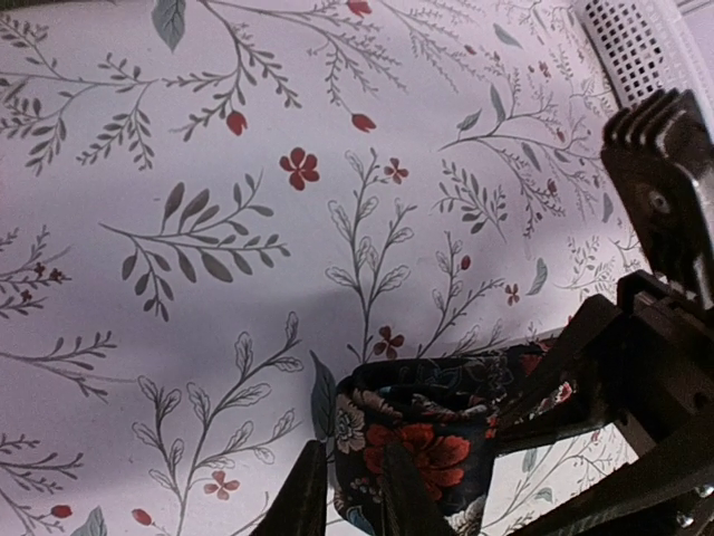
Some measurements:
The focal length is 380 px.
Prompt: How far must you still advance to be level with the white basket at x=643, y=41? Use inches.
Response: 10.5in forward.

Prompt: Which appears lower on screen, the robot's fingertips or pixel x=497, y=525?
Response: Pixel x=497, y=525 is lower in the image.

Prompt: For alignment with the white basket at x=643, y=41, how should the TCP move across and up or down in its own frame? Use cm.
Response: You'd move 28.8cm to the right and 17.5cm up.

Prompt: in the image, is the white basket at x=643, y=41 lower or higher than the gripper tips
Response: The white basket at x=643, y=41 is higher in the image.

